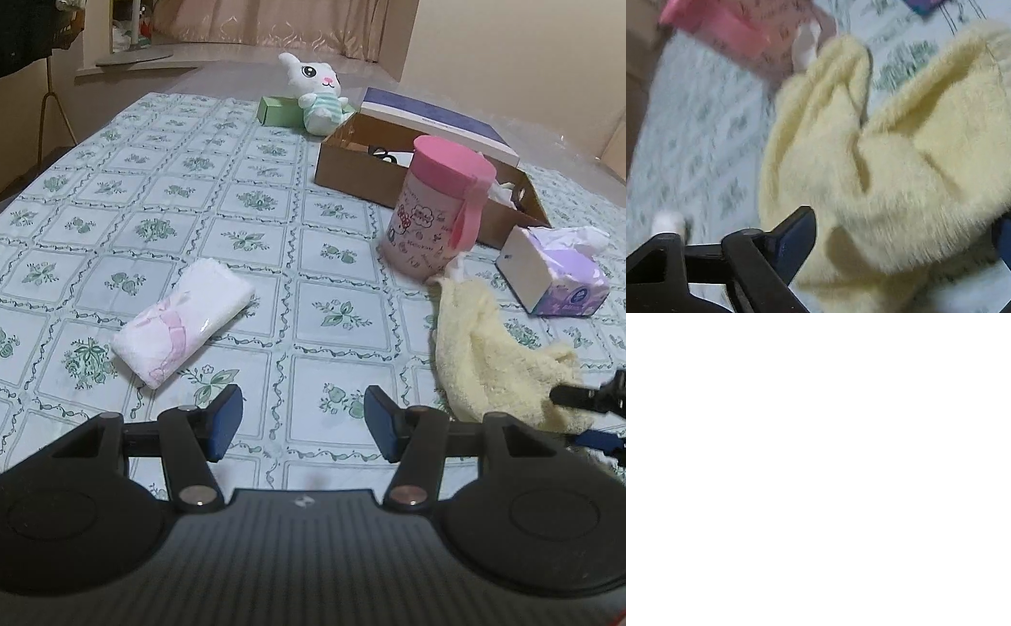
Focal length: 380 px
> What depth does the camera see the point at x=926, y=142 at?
about 0.183 m
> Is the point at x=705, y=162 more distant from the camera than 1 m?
no
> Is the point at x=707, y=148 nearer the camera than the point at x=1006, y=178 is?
no
